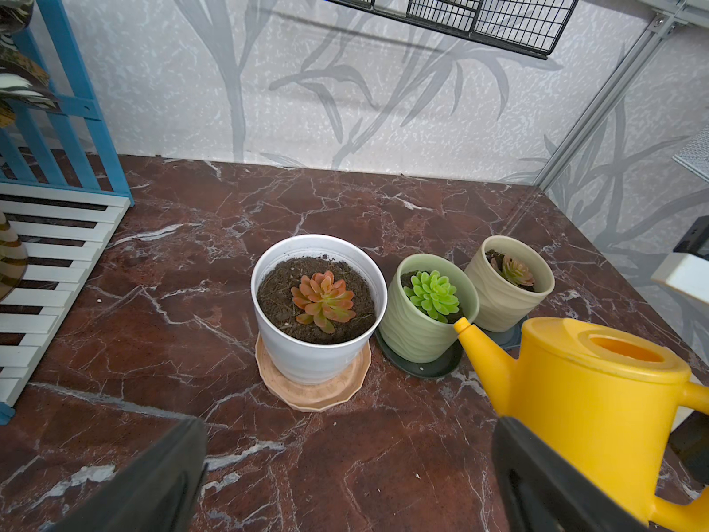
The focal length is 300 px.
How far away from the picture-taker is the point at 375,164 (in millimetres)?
695

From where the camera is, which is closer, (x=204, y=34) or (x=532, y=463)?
(x=532, y=463)

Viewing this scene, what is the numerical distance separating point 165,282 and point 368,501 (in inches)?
13.09

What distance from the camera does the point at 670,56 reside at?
0.62m

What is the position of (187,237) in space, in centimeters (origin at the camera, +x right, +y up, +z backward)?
(-24.5, 3.9, -42.9)

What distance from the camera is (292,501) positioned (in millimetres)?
273

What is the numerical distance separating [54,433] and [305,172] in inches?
19.70

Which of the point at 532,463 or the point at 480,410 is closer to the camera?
the point at 532,463

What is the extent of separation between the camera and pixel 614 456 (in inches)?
7.87

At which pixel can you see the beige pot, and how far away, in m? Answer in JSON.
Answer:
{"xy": [509, 288], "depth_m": 0.384}

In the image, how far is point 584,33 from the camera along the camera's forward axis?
23.95 inches

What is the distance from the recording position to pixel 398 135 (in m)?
0.66

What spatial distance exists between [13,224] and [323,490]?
0.47 metres

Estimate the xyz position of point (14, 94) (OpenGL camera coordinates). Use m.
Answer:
(-0.246, 0.116, -0.207)

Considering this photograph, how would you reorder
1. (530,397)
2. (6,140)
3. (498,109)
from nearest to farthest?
1. (530,397)
2. (6,140)
3. (498,109)

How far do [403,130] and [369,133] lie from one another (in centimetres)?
7.8

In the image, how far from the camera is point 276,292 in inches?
11.45

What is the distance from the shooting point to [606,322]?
1.779ft
